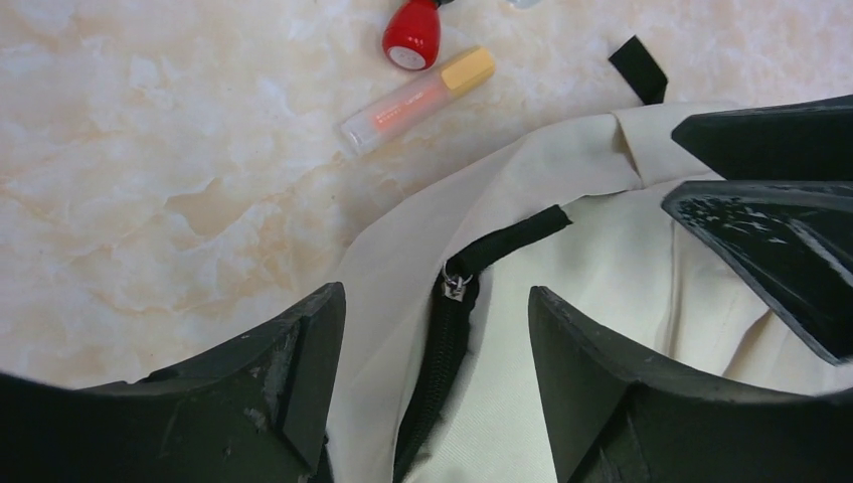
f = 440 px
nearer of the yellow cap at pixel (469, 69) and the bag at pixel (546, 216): the bag
